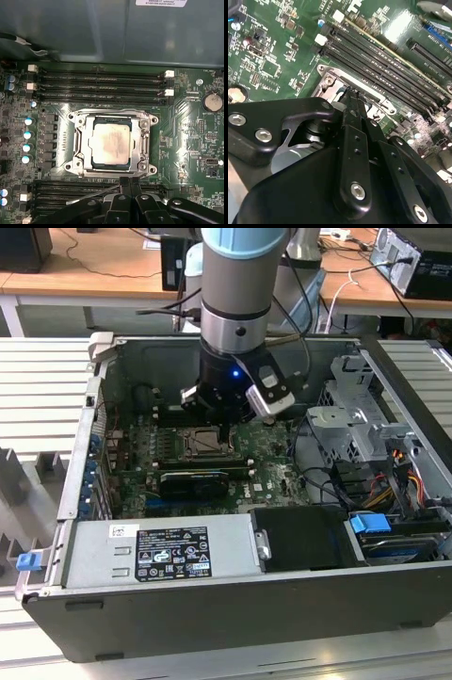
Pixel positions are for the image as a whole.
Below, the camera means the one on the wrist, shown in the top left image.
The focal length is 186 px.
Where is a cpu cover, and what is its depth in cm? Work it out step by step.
Pixel: (145, 140)
Edge pixels: (107, 178), (109, 109)
Size in the image = √((109 − 107)² + (178 − 109)²) = 69 px
Real size ≈ 7.5 cm
Distance = focal length × real size / size in the image = 186 × 7.5 / 69 = 20.2 cm
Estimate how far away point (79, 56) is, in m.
0.205
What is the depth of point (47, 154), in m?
0.199
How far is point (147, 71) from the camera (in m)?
0.211
